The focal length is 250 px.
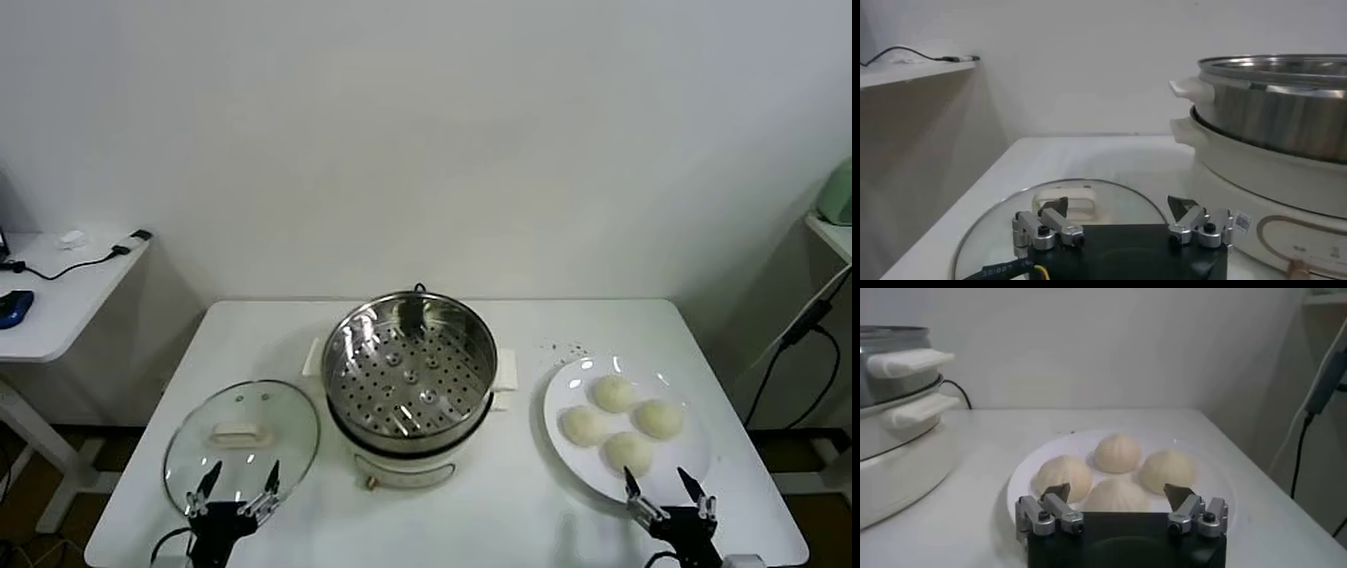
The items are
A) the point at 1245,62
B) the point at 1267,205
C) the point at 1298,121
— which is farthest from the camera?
the point at 1245,62

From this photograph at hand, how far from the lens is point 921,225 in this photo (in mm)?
848

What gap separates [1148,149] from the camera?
1.984 feet

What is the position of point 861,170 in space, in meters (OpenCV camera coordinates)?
(-0.763, 0.088, 0.772)

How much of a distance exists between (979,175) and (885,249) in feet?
1.62

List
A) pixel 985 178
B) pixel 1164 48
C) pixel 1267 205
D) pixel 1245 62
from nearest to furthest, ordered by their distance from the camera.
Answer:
pixel 1267 205, pixel 1245 62, pixel 985 178, pixel 1164 48

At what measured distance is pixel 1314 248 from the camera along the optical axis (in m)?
0.25

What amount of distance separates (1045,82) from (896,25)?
0.39m

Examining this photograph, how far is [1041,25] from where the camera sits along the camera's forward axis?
0.60 meters

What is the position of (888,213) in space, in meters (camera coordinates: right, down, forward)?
(-0.732, 0.239, 0.834)

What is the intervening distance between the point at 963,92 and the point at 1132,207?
564 millimetres

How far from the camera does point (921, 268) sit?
303mm

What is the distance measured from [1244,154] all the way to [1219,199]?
73mm

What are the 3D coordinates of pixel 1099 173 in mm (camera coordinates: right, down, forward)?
(-13, 63, 503)

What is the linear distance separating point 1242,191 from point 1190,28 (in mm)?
450

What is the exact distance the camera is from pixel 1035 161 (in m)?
0.56

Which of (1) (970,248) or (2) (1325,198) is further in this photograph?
(1) (970,248)

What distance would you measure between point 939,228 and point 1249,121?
0.44 meters

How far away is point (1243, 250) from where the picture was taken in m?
0.30

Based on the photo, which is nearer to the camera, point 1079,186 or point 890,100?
point 1079,186

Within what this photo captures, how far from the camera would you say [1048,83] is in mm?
655

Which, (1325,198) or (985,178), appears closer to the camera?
(1325,198)

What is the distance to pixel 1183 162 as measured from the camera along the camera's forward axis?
534 mm
